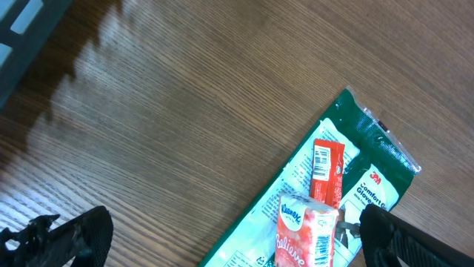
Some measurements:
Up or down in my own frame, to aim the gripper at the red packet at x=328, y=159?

Down

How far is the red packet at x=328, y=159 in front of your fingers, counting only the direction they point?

Approx. 128 mm

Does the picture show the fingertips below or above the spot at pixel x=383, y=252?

Above

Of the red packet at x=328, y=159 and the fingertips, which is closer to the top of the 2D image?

The red packet at x=328, y=159

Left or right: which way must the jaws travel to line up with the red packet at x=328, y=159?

Right

